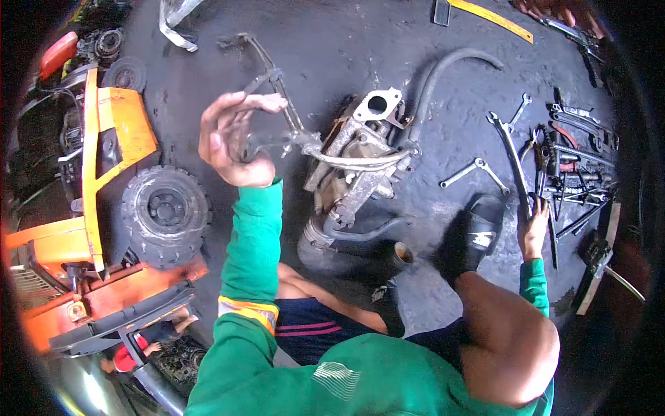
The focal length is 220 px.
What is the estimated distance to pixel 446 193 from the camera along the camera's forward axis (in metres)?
0.524

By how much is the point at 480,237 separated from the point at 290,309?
1.657 feet

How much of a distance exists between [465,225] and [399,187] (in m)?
0.213

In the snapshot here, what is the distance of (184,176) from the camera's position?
0.878 meters

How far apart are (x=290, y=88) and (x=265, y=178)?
0.515m

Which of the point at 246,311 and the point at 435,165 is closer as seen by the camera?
the point at 246,311

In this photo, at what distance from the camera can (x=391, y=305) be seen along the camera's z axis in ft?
2.111

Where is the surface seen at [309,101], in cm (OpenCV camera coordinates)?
(-6.4, -32.3, 58.4)

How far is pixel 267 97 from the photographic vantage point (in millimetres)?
195

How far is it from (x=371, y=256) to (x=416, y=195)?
21.5 centimetres

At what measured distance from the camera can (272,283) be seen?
33.4 cm

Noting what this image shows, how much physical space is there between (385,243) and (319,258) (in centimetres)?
19.6

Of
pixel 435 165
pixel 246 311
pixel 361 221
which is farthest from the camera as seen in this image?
pixel 361 221

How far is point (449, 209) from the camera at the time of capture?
0.533 m

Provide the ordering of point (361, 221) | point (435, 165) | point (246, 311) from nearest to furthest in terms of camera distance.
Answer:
point (246, 311) < point (435, 165) < point (361, 221)

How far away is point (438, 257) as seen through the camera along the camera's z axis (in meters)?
0.583

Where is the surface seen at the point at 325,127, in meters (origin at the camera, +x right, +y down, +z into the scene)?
(-0.015, -0.229, 0.573)

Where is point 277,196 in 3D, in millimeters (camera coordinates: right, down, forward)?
(-74, -18, 293)

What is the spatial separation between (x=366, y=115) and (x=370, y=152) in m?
0.088

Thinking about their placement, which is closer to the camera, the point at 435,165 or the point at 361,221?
the point at 435,165

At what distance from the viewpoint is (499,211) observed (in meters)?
0.441

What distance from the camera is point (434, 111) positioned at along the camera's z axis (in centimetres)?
45.7
